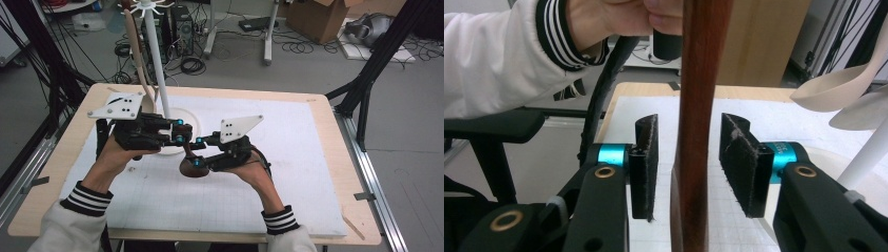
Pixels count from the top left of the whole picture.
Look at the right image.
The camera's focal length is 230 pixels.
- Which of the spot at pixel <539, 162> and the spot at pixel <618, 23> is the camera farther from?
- The spot at pixel <539, 162>.
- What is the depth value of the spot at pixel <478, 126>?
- 0.413 m.
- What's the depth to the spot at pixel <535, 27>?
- 0.216 m.
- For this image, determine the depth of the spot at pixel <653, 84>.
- 0.568 m.
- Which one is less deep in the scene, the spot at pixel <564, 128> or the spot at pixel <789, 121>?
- The spot at pixel <789, 121>.
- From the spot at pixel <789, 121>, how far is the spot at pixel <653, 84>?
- 0.312 m.
